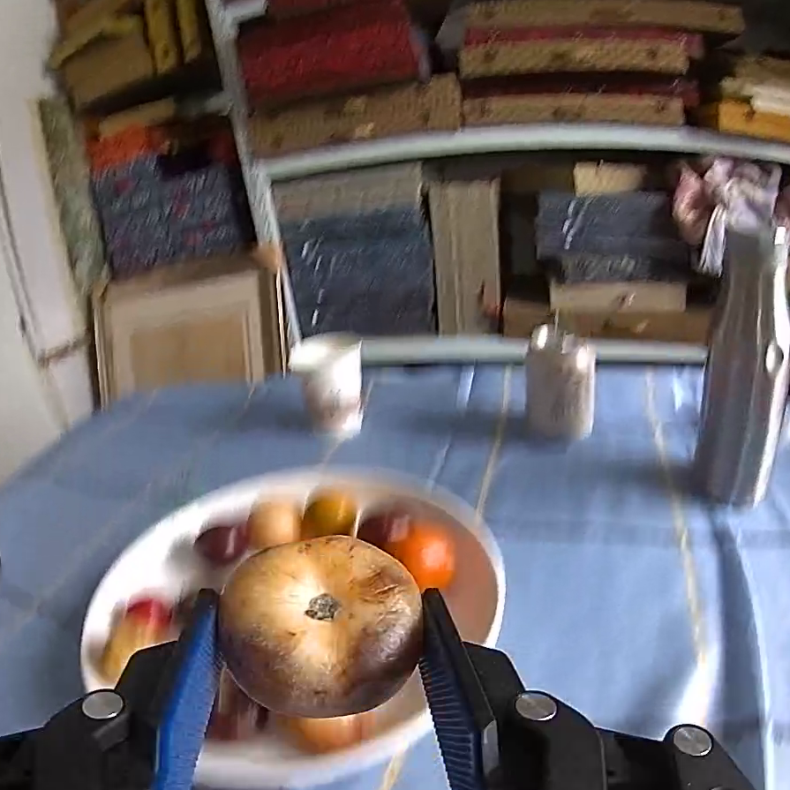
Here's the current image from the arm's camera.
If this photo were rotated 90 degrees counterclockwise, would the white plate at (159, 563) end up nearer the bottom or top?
bottom
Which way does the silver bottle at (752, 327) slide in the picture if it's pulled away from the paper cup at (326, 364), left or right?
right
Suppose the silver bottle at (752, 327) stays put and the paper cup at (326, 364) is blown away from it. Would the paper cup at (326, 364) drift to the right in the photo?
no
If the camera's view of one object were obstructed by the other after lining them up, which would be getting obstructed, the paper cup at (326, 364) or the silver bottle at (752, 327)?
the paper cup
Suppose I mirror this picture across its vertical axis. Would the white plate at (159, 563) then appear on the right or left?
right
